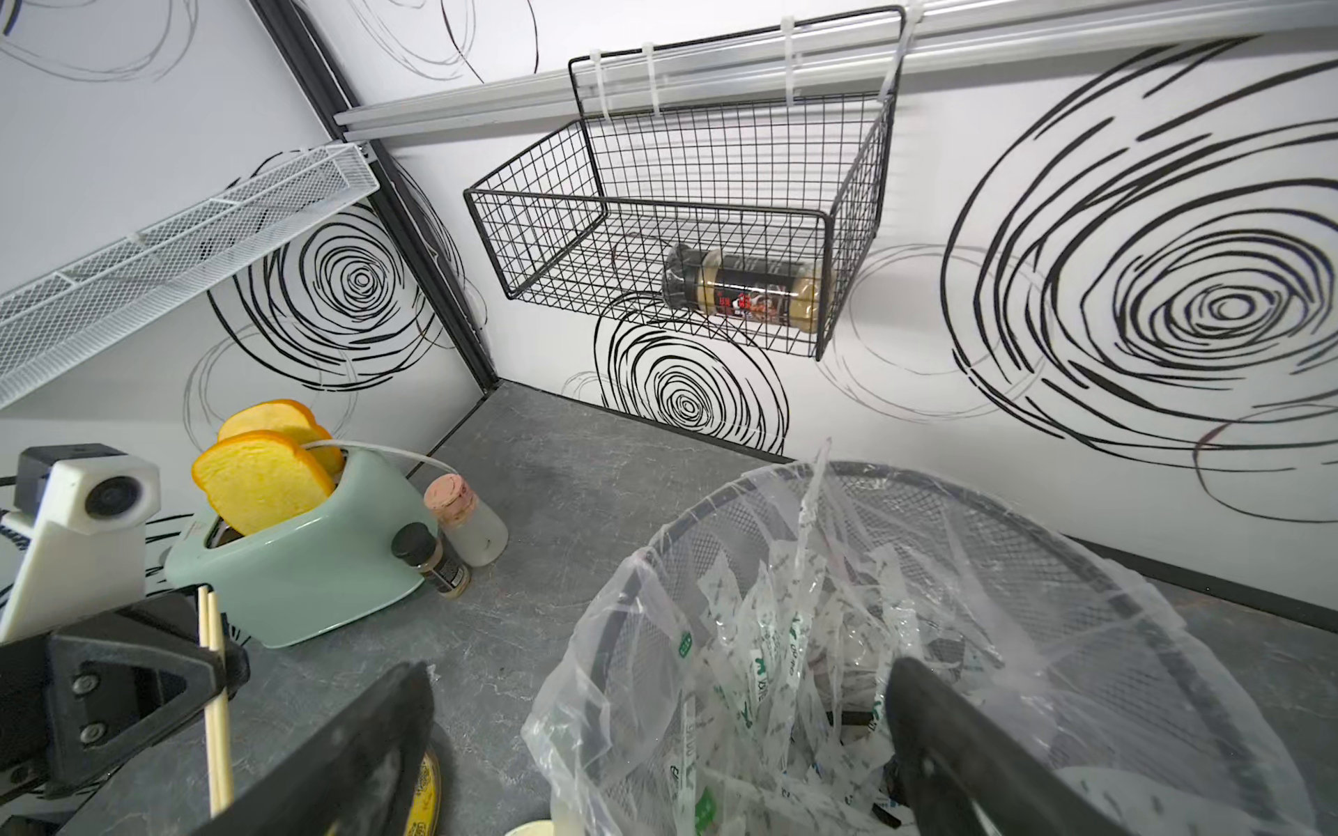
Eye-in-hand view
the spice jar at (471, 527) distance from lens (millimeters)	561
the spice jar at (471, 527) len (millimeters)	120
